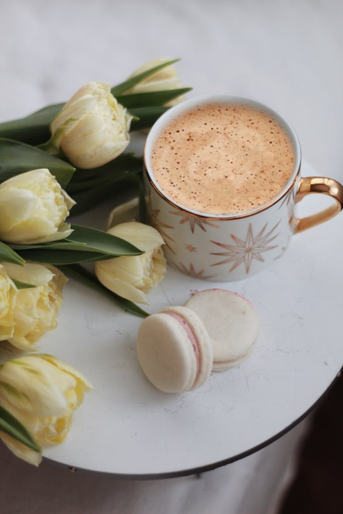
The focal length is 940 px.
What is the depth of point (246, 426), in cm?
50.2
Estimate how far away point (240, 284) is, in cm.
55.6
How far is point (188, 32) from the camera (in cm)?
71.7
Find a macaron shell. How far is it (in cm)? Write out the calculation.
Pixel: (200, 341)
Edge pixels: (186, 307), (207, 378)
Size in the image = sqrt((207 - 186)^2 + (378 - 307)^2) = 74 px
Actual size ≈ 3.9 cm
Distance = focal length * actual size / size in the image = 940 * 3.9 / 74 = 49.5 cm
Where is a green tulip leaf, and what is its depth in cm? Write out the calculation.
Pixel: (79, 246)
Edge pixels: (12, 248), (143, 252)
Size in the image = sqrt((143 - 12)^2 + (252 - 248)^2) = 131 px
Actual size ≈ 7.1 cm
Distance = focal length * actual size / size in the image = 940 * 7.1 / 131 = 50.9 cm
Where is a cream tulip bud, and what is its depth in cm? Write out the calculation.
Pixel: (91, 126)
Edge pixels: (77, 166), (107, 84)
Size in the image = sqrt((107 - 77)^2 + (166 - 84)^2) = 87 px
Actual size ≈ 4.8 cm
Distance = focal length * actual size / size in the image = 940 * 4.8 / 87 = 51.9 cm
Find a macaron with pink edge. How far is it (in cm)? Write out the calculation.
Pixel: (174, 349)
Edge pixels: (163, 309), (186, 390)
Size in the image = sqrt((186 - 163)^2 + (390 - 309)^2) = 84 px
Actual size ≈ 4.4 cm
Distance = focal length * actual size / size in the image = 940 * 4.4 / 84 = 49.2 cm
